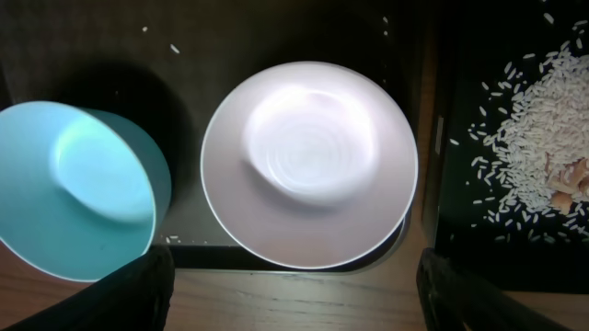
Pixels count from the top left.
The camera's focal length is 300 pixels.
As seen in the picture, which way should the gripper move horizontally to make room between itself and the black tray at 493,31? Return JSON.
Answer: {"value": "left"}
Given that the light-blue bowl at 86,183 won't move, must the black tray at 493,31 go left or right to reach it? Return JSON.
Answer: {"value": "left"}
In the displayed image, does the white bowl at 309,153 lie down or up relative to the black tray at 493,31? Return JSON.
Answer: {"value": "down"}
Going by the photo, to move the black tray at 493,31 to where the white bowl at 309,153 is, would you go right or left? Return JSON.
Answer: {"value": "left"}
